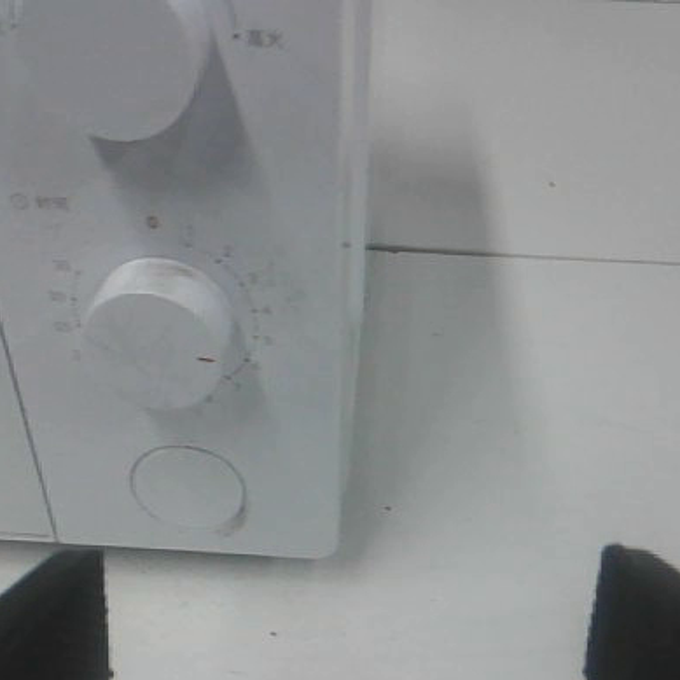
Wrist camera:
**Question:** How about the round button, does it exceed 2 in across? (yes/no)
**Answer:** no

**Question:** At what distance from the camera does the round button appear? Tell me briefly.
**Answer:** I'd say 10.7 in.

